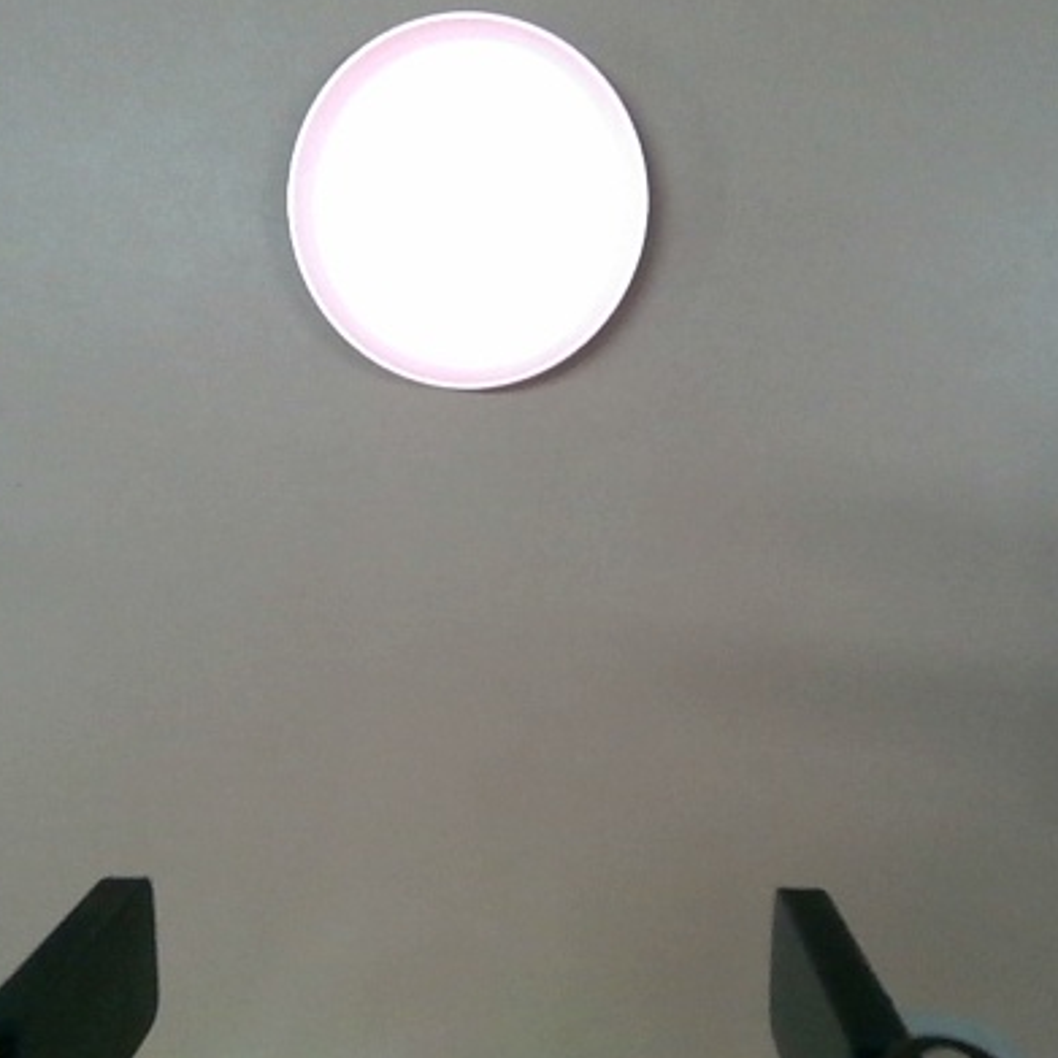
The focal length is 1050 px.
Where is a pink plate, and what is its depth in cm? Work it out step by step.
Position in the image: (464, 177)
Opposite edges: (468, 14), (468, 388)
Size in the image = 388 − 14 = 374 px
Real size ≈ 19.7 cm
Depth = focal length × real size ÷ size in the image = 1050 × 19.7 ÷ 374 = 55.3 cm
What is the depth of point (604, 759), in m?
0.66
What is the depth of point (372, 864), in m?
0.68
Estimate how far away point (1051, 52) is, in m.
0.56
